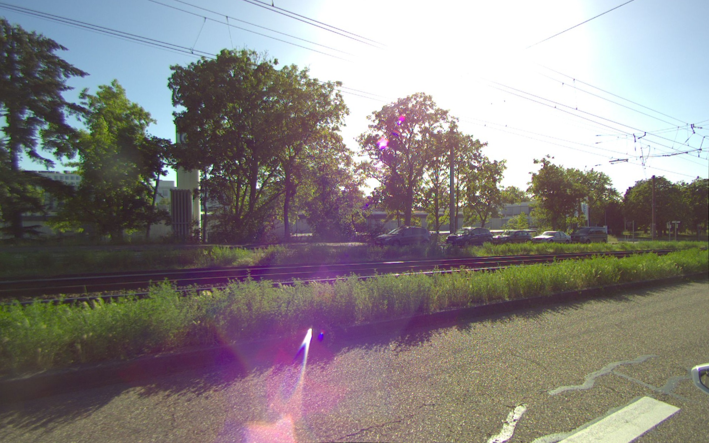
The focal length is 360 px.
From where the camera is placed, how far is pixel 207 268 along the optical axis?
34.4 feet

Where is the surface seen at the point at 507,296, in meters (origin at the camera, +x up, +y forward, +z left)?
(-1.27, 6.63, -2.73)

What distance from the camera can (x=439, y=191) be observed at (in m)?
39.6

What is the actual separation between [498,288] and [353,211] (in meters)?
33.0

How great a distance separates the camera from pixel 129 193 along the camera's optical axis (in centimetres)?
2232

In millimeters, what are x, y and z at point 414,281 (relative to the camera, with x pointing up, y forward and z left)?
(-882, 5839, -916)

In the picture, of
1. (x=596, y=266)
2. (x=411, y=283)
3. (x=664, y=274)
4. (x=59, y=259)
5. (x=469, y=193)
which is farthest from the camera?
(x=469, y=193)

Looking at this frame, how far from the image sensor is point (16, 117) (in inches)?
1090

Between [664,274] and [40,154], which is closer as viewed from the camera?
[664,274]

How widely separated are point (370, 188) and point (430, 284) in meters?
32.9

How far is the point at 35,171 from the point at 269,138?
20004mm

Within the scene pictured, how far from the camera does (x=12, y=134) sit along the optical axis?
87.8ft

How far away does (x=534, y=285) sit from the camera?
24.5 feet

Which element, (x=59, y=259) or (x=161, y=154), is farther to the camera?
(x=161, y=154)

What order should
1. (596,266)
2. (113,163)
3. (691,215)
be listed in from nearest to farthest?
(596,266) → (113,163) → (691,215)

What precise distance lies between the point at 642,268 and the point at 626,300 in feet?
13.9

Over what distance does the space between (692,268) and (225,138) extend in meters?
25.0

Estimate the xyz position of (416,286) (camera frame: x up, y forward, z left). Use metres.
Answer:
(-0.97, 5.86, -0.96)

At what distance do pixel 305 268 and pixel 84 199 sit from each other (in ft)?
105

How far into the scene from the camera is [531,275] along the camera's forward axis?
7.42 metres

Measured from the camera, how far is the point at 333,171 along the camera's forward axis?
101 feet

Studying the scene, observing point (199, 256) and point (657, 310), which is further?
point (199, 256)

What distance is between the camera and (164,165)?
24.8m
